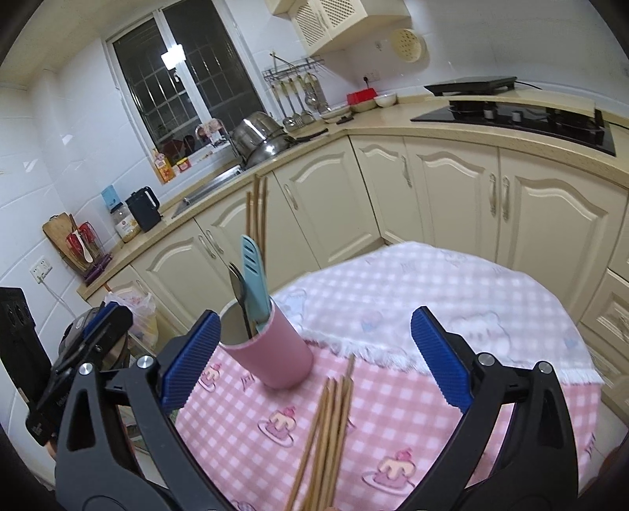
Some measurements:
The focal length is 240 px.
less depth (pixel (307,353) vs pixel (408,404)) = Pixel (408,404)
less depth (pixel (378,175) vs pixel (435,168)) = Pixel (435,168)
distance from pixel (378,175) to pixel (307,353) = 100.1 centimeters
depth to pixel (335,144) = 113.3 centimeters
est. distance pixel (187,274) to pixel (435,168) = 117.9 centimeters
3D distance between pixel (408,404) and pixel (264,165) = 105.6 centimeters
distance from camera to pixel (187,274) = 107.3 centimeters
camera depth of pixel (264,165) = 105.5 centimeters
